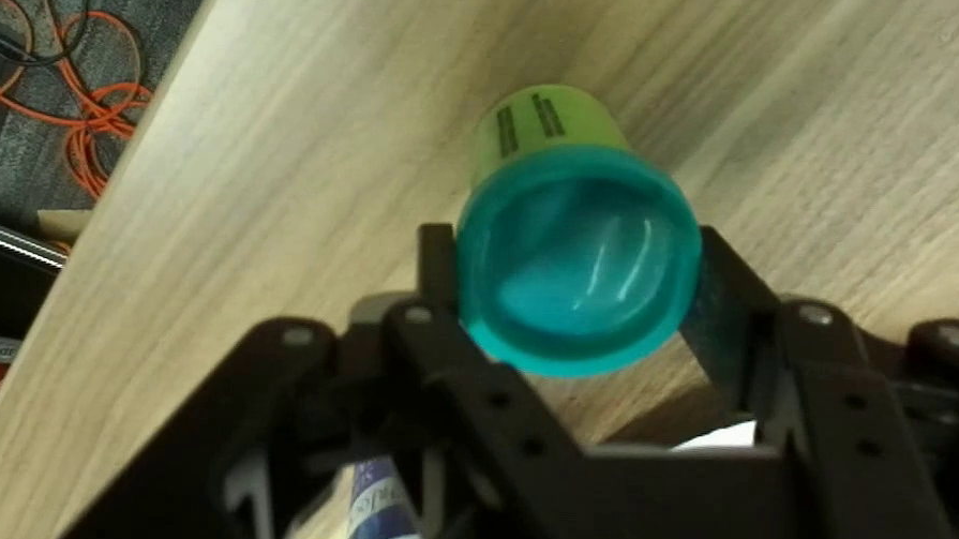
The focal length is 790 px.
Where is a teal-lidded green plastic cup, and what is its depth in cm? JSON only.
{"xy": [579, 237], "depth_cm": 15.3}
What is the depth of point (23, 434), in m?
0.255
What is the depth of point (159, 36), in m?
1.313
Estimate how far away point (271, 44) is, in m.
0.191
